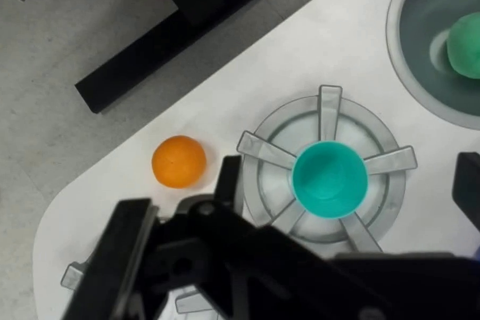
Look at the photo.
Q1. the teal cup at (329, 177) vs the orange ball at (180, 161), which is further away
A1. The orange ball

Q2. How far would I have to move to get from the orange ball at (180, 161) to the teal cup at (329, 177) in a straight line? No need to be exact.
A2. About 12 cm

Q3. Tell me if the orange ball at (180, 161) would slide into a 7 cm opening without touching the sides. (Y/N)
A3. Y

